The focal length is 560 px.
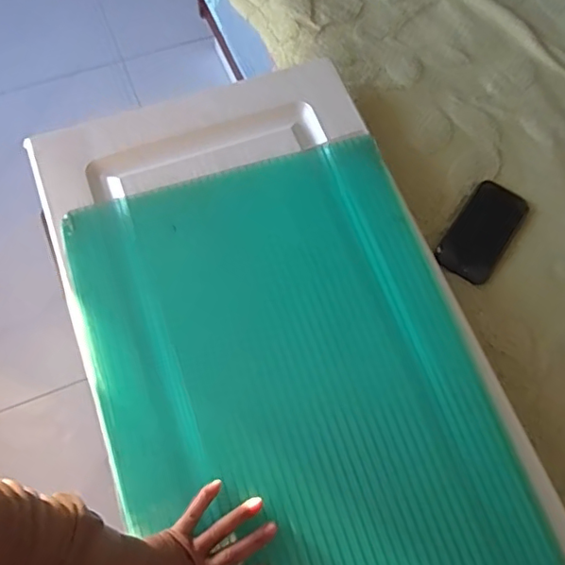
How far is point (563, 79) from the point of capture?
33.13 inches

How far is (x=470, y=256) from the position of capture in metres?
0.738

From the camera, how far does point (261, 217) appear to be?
686 mm

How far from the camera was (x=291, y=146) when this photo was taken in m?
0.735

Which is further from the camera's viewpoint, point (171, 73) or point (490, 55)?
point (171, 73)

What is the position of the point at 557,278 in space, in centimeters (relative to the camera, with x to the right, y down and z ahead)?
(35.5, -0.5, 72.4)

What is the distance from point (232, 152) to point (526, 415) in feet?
1.581

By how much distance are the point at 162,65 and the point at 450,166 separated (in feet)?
3.087

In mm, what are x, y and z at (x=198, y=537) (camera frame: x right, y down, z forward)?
(-79, 242, 533)

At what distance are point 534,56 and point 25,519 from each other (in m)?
0.890

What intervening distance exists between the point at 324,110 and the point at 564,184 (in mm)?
345

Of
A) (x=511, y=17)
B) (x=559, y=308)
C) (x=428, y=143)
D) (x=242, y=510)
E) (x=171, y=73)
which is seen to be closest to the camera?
(x=242, y=510)

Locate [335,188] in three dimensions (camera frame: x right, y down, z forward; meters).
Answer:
(0.066, -0.116, 0.694)

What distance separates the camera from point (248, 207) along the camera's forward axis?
2.262 ft

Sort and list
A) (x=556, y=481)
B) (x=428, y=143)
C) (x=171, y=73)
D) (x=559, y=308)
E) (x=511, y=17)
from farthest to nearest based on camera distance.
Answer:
1. (x=171, y=73)
2. (x=511, y=17)
3. (x=428, y=143)
4. (x=559, y=308)
5. (x=556, y=481)

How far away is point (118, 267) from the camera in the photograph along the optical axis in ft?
2.139

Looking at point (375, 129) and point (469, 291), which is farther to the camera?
point (375, 129)

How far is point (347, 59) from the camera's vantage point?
2.720 ft

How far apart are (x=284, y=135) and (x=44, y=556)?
54.4 centimetres

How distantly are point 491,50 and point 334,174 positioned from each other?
0.369m

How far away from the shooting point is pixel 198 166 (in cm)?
72.1

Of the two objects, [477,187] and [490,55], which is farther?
[490,55]

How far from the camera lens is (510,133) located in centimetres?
79.4
